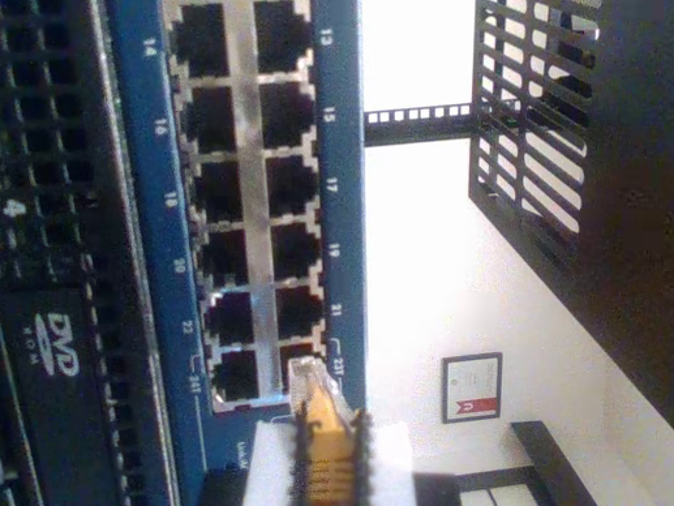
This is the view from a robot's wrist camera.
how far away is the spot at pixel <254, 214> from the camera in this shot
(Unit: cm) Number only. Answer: 15.5
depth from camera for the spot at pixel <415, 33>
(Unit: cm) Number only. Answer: 244.8
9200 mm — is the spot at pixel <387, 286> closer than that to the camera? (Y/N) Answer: Y
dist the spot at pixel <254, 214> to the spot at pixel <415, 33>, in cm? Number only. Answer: 240.0
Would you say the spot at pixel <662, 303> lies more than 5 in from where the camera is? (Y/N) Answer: Y
